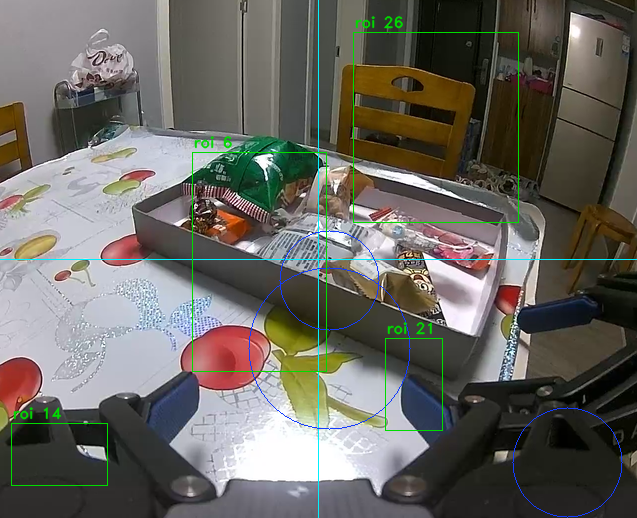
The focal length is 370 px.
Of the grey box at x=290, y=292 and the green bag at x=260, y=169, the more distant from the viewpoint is the green bag.
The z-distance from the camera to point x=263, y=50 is 85.3 inches.
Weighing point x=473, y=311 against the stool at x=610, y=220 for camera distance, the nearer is point x=473, y=311.
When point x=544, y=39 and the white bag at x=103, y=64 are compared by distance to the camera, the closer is the white bag at x=103, y=64.
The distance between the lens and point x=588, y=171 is 104.6 inches.
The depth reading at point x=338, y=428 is 6.8 inches.
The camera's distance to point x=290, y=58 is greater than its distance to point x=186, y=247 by 80.1 inches.
